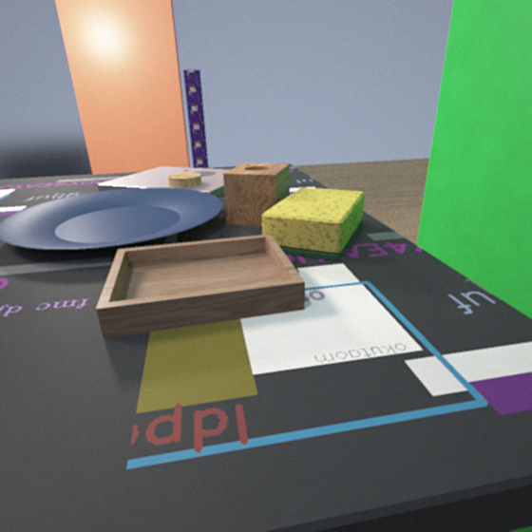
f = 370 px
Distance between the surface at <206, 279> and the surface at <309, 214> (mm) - 102 millimetres
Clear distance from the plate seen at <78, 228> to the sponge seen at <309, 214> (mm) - 64 millimetres
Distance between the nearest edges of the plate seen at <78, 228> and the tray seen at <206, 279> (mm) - 19 millimetres
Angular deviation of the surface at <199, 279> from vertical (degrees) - 90 deg
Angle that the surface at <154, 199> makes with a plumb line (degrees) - 72 deg
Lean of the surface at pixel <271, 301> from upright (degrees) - 0 deg
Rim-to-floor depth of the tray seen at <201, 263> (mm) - 14 millimetres
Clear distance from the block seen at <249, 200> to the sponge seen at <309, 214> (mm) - 13 millimetres
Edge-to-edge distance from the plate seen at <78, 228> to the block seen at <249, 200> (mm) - 4 millimetres
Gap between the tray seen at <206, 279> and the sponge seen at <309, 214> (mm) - 7 millimetres
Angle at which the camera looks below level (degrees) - 24 deg
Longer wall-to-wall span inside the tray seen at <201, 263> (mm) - 109 millimetres
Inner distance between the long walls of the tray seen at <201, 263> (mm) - 79 millimetres
